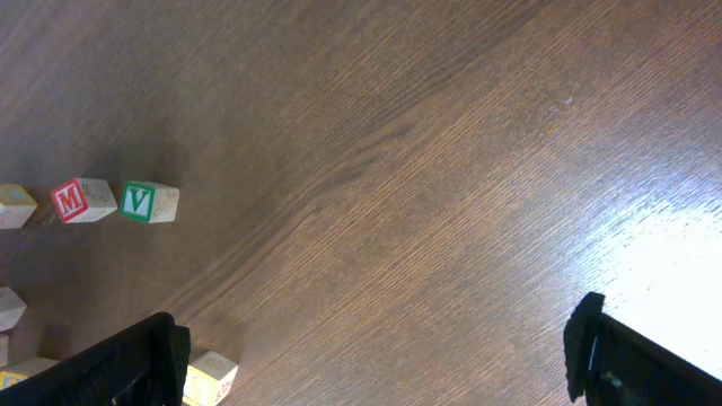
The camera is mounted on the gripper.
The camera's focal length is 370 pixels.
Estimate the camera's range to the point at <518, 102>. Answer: Roughly 27.2 cm from the viewpoint.
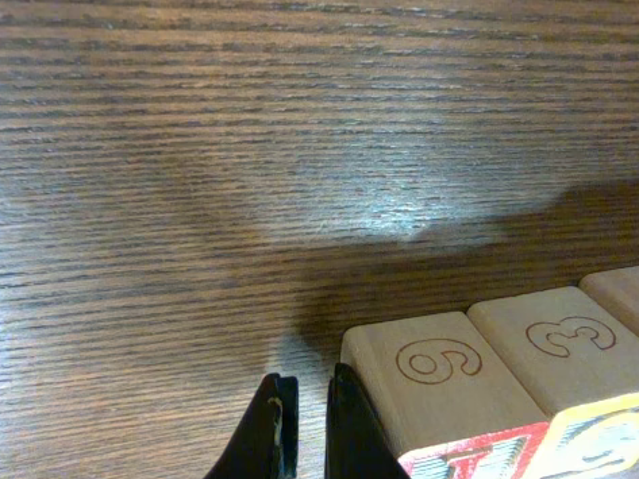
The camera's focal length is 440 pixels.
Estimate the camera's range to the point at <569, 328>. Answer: Roughly 9.5 cm from the viewpoint.
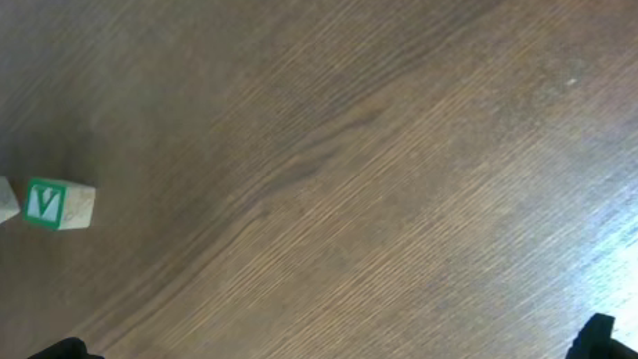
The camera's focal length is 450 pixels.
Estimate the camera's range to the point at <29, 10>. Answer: Roughly 34.1 cm from the viewpoint.
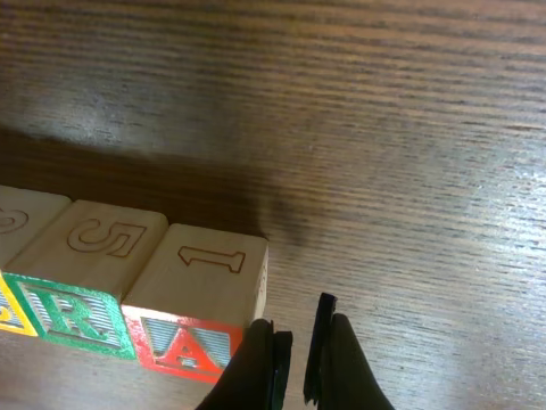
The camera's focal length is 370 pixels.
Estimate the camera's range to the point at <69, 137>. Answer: Roughly 9.8 cm from the viewpoint.
